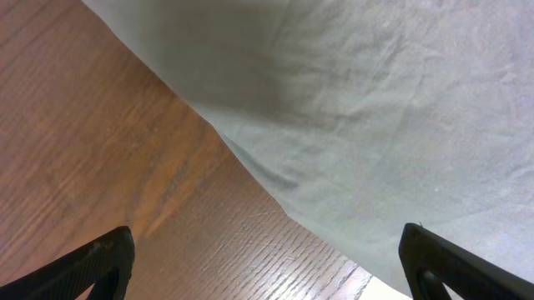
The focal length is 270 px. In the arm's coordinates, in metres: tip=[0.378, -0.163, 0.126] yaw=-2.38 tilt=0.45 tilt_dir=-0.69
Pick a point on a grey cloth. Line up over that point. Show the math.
Grey cloth: pixel (362, 96)
Spot straight below the gripper: (273, 198)
Gap right in the image ≈ 0.061 m
Gap up in the image ≈ 0.073 m
Image right, in the arm's axes = (cos(yaw), sin(yaw)) = (cos(-2.38), sin(-2.38)) = (-0.724, -0.690)
Image up, in the arm's axes = (-sin(yaw), cos(yaw)) = (0.690, -0.724)
Move = gap right × image right + gap up × image up = 0.061 × (-0.724, -0.690) + 0.073 × (0.690, -0.724) = (0.006, -0.095) m
Target = tip + move = (0.378, -0.163) + (0.006, -0.095) = (0.384, -0.258) m
Distance to move = √(0.006² + (-0.095)²) = 0.095 m
Lined up before the move (within 0.02 m)? 0.095 ≥ 0.02, so no
